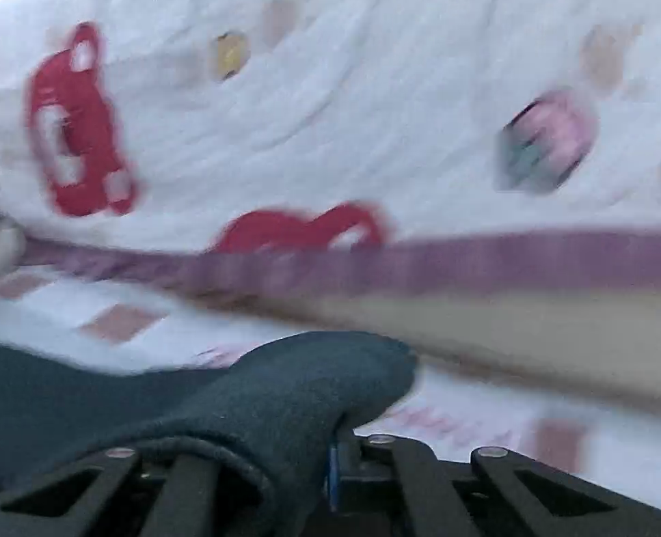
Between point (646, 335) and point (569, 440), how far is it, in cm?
10.6
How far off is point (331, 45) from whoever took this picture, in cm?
37.8
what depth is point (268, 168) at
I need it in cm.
44.3
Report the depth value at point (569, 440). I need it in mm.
328
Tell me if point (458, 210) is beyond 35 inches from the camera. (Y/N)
N
